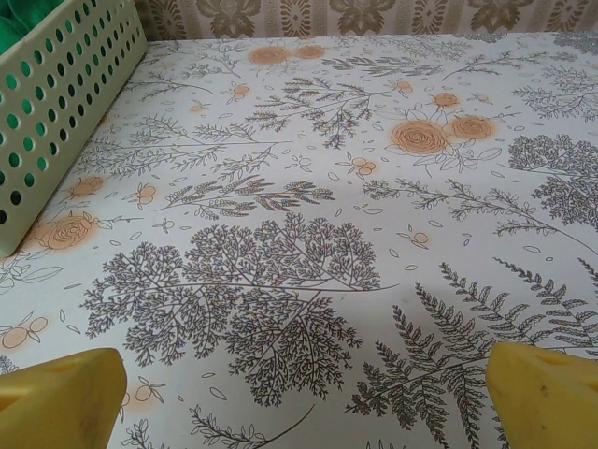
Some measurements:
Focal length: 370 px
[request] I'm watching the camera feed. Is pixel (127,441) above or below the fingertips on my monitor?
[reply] below
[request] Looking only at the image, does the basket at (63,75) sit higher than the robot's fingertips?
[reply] yes
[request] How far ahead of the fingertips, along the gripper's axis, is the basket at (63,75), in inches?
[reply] 7.6
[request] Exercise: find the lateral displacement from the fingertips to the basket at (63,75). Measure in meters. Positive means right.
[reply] -0.160
